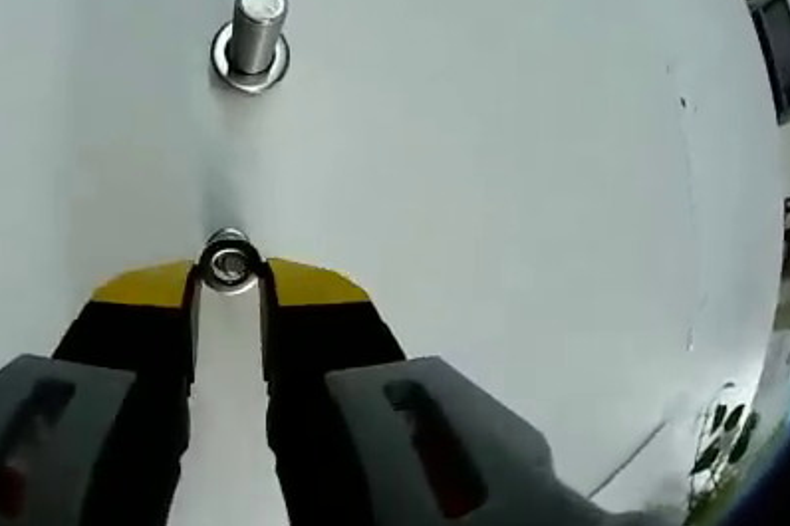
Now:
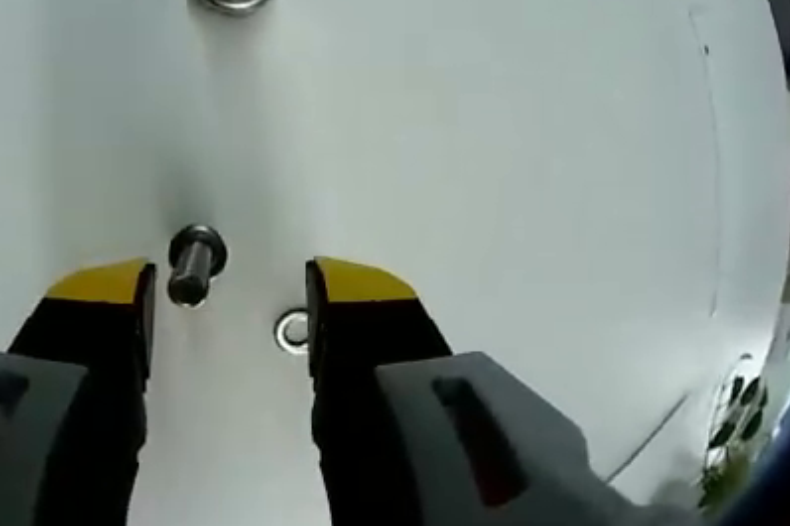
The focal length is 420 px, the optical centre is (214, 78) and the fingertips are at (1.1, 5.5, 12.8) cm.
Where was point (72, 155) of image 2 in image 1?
[109, 198]
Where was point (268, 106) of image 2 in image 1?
[275, 168]
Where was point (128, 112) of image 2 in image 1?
[158, 168]
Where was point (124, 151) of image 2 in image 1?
[154, 198]
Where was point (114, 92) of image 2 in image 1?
[146, 151]
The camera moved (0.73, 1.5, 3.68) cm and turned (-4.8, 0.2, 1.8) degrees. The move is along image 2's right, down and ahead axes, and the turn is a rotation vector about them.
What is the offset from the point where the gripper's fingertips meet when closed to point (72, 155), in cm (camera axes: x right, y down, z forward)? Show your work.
In image 1: (109, 198)
Lens distortion: small
Corrected for the turn = (109, 198) rotated by (4.8, -0.2, -1.8) degrees = (113, 164)
Parallax in x = 113 - 72 = 41 px
Pixels from centre = 113 - 214 = -101 px
Depth = (focal length · move right - pixels from centre · move ahead) / parallax = (420 · 0.73 - (-101) · 3.68) / 41 = (306.6 - (-371.68)) / 41 = 678.28 / 41 = 16.5 cm
Right of the camera ≈ -5.9 cm
Down from the camera ≈ 3.2 cm
From the fingertips = (right, down, depth) - fingertips = (-5.9, 3.2, 16.5) - (1.1, 5.5, 12.8) = (-7.0, -2.3, 3.7) cm
Would closing now pinch that exact spot? no
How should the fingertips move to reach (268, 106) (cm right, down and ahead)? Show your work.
In image 1: (275, 168)
Lens distortion: too large to triangulate
Depth by eye ≈ 16.1 cm
Right of the camera = (x - centre x) · depth / focal length = (268 - 214) · 16.1 / 420 = 2.1 cm
Down from the camera = (y - centre y) · depth / focal length = (106 - 78) · 16.1 / 420 = 1.1 cm
From the fingertips = (right, down, depth) - fingertips = (2.1, 1.1, 16.1) - (1.1, 5.5, 12.8) = (1.0, -4.4, 3.3) cm
Would closing now pinch that exact spot? no
